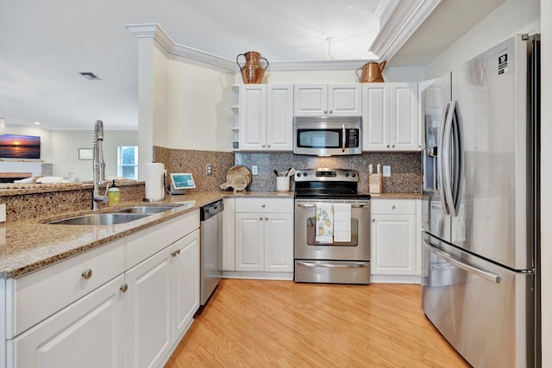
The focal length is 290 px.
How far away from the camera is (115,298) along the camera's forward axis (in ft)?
3.68

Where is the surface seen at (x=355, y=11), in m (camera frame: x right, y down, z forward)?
(0.74, -1.60, 2.68)

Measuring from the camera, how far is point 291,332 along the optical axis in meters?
2.01

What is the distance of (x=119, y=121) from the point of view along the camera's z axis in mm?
8570

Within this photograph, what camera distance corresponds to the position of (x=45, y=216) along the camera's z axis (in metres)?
1.57

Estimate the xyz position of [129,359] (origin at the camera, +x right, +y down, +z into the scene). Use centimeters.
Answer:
(-61, 74, 121)

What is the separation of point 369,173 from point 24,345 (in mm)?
3222

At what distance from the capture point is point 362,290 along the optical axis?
274 centimetres

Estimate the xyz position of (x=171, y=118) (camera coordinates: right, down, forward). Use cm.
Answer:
(-114, -71, 314)

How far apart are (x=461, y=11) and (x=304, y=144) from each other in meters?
1.70

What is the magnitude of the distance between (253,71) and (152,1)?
1119 millimetres

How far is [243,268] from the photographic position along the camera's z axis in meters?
2.94

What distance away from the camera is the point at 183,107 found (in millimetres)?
3195

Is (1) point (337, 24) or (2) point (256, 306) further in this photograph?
(1) point (337, 24)

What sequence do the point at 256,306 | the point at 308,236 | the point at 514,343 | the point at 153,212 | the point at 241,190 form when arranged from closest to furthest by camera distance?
1. the point at 514,343
2. the point at 153,212
3. the point at 256,306
4. the point at 308,236
5. the point at 241,190

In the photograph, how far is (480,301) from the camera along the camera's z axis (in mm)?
1531

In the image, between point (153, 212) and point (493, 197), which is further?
point (153, 212)

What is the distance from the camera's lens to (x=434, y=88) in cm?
195

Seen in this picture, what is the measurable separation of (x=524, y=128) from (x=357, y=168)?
6.96ft

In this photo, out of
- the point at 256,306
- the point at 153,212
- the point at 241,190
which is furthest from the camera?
the point at 241,190

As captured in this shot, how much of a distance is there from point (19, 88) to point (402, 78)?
6.49 m

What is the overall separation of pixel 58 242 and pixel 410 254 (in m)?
2.82

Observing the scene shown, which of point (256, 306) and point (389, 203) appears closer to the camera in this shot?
point (256, 306)
